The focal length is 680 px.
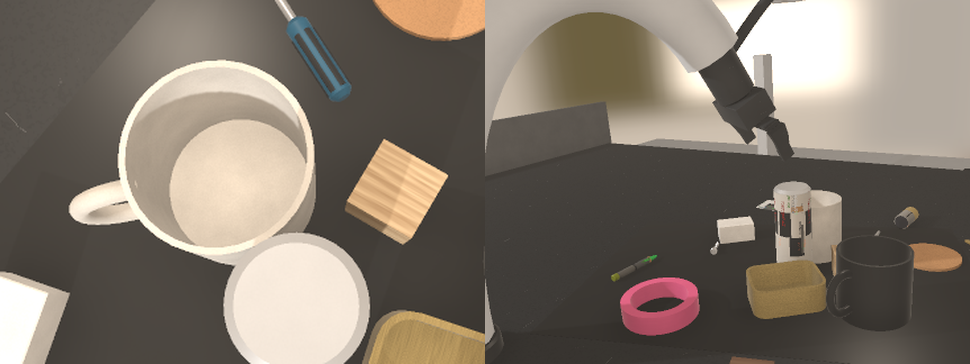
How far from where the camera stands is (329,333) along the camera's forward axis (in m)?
0.236

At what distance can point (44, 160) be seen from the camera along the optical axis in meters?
0.402

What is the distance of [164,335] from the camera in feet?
1.235

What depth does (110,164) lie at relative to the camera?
0.397 metres

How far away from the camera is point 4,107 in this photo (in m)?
0.411

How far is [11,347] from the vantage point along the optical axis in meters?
0.353

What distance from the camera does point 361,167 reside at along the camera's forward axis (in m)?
0.380

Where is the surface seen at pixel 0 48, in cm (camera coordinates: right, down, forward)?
(-14.4, -7.9, 41.8)

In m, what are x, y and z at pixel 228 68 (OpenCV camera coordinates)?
(-0.006, -0.050, 0.302)

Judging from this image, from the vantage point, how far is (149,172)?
34.0 centimetres

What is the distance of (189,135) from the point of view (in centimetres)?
38.2

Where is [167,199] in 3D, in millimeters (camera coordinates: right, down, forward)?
(-41, 10, 376)
